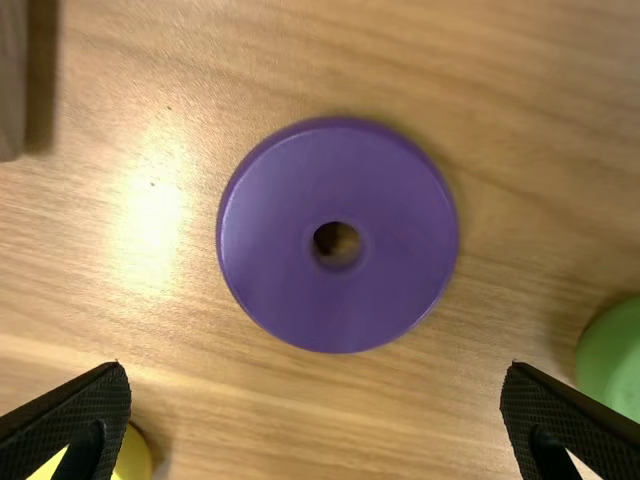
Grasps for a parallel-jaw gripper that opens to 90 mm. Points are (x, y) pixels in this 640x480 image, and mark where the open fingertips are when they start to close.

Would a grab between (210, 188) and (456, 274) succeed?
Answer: Yes

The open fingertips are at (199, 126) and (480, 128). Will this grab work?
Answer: No

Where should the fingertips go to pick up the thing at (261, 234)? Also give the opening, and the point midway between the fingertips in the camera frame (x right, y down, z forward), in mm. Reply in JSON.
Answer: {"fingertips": [[206, 232], [467, 237]], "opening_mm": 90, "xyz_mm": [7, -2, 134]}

